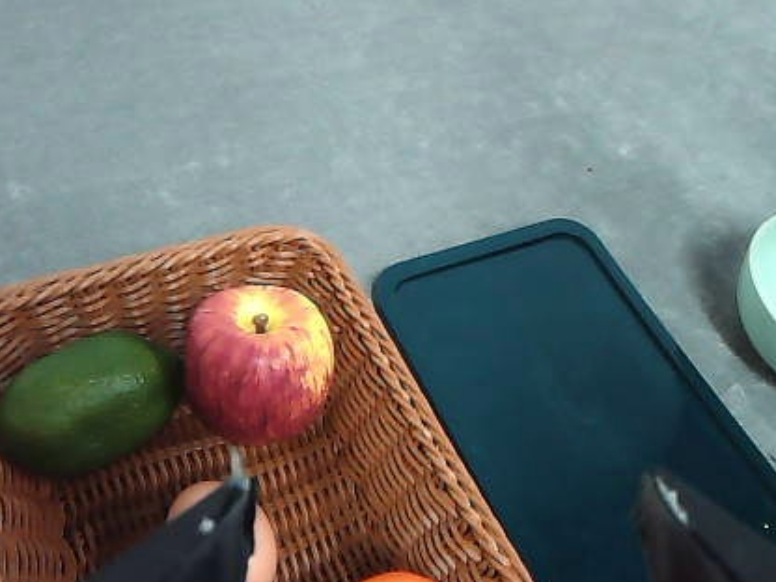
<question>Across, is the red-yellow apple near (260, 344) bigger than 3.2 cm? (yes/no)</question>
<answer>yes</answer>
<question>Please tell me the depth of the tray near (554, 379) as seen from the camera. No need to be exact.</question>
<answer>50 cm</answer>
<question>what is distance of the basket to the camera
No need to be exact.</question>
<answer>42 cm</answer>
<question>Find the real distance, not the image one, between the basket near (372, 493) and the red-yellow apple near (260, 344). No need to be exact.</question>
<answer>10 cm</answer>
